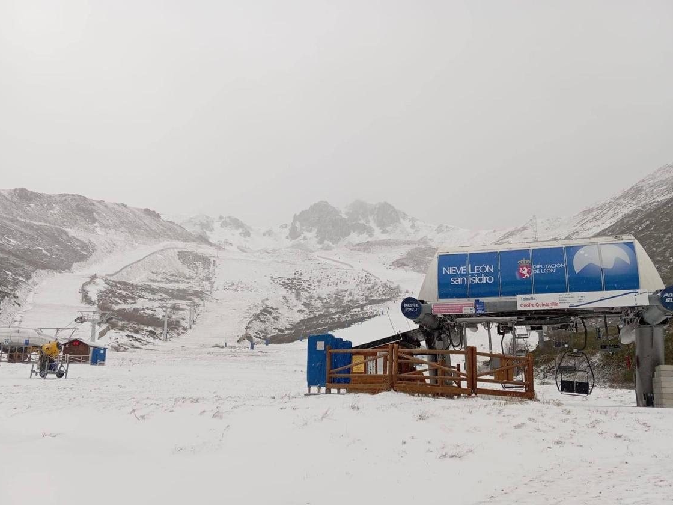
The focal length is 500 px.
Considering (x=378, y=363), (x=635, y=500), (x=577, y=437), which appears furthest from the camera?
(x=378, y=363)

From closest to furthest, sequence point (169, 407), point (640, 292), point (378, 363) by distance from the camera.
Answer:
point (169, 407)
point (640, 292)
point (378, 363)

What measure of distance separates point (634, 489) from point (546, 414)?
210 inches

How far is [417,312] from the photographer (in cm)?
1879

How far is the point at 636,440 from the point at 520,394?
4834 millimetres

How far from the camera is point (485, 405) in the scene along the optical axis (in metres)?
13.0

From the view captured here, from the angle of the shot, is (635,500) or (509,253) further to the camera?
(509,253)

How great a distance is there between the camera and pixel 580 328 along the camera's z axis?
34104mm

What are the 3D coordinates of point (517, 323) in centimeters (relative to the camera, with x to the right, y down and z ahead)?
(702, 274, 1946)

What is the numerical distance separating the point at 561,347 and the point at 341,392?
459 inches

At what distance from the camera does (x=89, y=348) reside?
42.1 m

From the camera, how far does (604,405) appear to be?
54.9ft

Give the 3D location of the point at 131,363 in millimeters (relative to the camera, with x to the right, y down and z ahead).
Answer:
(-16349, 8865, 40526)

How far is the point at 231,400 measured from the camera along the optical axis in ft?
53.0

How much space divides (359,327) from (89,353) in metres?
29.7

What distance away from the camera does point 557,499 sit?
21.4 feet

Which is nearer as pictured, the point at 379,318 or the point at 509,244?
the point at 509,244

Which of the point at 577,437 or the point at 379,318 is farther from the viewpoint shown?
the point at 379,318

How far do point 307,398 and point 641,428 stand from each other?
27.8 feet

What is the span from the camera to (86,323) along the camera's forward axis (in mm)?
59908

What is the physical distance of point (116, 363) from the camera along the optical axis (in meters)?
41.3

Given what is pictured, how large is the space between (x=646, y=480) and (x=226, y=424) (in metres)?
7.78

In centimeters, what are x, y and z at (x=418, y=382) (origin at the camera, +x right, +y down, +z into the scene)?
(264, 416, 1614)
